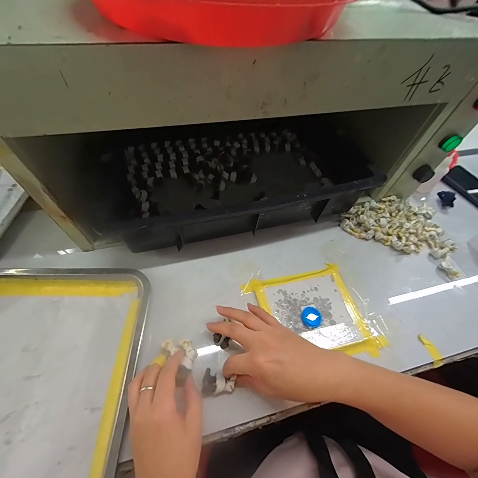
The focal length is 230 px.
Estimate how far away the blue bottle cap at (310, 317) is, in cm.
34.6
